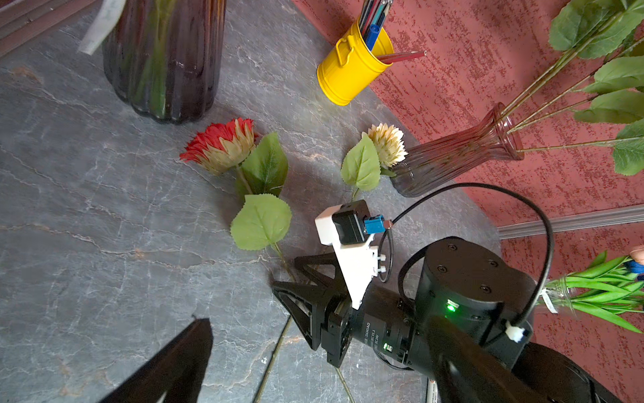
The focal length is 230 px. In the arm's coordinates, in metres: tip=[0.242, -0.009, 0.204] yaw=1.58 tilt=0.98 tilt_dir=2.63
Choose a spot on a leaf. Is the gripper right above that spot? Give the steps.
Leaf: at (260, 224)
Going straight down, the gripper lands at: (210, 301)
Gap right in the picture ≈ 0.031 m
Gap up in the picture ≈ 0.076 m
Picture right, in the arm's axes = (cos(yaw), sin(yaw)) = (cos(1.58), sin(1.58)) = (-0.009, 1.000)
Picture up, in the arm's axes = (-sin(yaw), cos(yaw)) = (-1.000, -0.009)
Move = gap right × picture right + gap up × picture up = 0.031 × (-0.009, 1.000) + 0.076 × (-1.000, -0.009) = (-0.076, 0.030) m
Goal = tip + move = (0.242, -0.009) + (-0.076, 0.030) = (0.166, 0.021) m
Distance to move = √((-0.076)² + 0.030²) = 0.082 m
Lined up (within 0.02 m)? 0.082 ≥ 0.02, so no
